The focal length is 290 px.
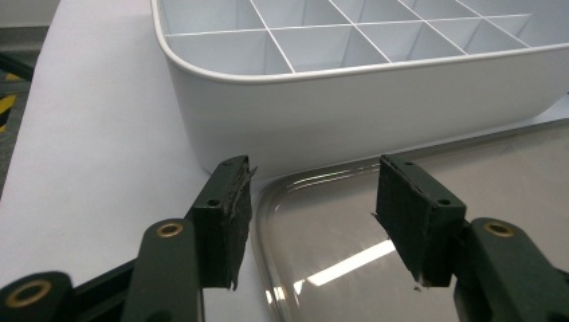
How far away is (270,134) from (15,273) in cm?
12.9

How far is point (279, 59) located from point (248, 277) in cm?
11.6

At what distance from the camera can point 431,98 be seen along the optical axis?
15.9 centimetres

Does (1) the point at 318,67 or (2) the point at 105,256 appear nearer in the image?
(2) the point at 105,256

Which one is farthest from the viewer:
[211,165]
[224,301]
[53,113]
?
[53,113]

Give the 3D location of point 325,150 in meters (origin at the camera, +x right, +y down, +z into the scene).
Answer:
(0.024, -0.005, 0.167)

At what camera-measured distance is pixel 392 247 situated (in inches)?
6.11

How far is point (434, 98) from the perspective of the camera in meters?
0.160

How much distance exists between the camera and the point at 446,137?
8.30 inches

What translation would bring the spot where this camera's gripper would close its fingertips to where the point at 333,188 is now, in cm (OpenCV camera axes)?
(1.9, 1.0, 6.3)

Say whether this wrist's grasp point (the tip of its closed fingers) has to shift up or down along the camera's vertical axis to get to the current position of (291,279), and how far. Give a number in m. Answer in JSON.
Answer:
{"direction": "down", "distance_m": 0.050}

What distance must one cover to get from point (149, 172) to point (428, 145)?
0.610 feet

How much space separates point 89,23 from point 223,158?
0.226 metres

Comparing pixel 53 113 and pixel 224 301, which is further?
pixel 53 113

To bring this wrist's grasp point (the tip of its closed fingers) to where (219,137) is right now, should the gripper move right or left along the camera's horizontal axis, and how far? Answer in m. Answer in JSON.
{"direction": "left", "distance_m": 0.041}

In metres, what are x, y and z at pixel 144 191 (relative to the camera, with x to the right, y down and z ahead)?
(-0.077, 0.017, 0.161)

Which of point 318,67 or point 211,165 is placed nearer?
point 211,165

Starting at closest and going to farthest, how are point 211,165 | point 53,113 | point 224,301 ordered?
point 224,301, point 211,165, point 53,113

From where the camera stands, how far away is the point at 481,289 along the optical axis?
61mm

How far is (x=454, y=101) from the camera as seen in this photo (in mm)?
170

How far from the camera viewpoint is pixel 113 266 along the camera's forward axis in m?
0.134

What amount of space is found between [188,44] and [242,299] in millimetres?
140

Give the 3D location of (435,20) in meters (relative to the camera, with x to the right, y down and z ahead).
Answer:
(0.116, -0.107, 0.220)

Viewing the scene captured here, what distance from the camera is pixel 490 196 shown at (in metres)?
0.187

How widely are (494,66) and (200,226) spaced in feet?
0.559

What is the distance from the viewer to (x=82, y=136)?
18.1cm

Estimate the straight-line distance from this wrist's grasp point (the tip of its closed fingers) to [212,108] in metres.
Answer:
0.050
